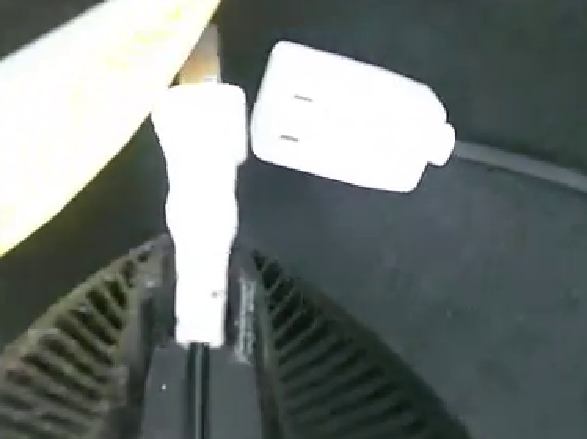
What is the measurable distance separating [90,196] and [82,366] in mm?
128

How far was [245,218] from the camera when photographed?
225 millimetres

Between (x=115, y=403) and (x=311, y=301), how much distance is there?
0.036 meters

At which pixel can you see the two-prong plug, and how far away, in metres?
(200,170), 0.125 metres

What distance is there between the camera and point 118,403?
0.095m

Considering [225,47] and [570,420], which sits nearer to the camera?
[225,47]

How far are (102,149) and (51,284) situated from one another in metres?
0.115

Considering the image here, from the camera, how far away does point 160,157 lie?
0.700 feet

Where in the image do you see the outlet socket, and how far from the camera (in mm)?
[349, 116], 190 mm

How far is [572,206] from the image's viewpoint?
0.224 meters

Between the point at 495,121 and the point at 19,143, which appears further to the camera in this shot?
the point at 495,121

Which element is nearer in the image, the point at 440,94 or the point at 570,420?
the point at 440,94

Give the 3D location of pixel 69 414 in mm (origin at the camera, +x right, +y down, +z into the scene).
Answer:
(-28, 25, 90)

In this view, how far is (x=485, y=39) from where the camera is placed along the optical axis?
19.9 cm

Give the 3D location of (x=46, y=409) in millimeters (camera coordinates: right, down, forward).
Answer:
(-31, 24, 90)

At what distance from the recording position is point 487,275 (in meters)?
0.235

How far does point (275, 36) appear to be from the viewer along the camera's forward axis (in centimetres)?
19.8

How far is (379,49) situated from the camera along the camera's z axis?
0.655ft

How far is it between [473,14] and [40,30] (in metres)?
0.121
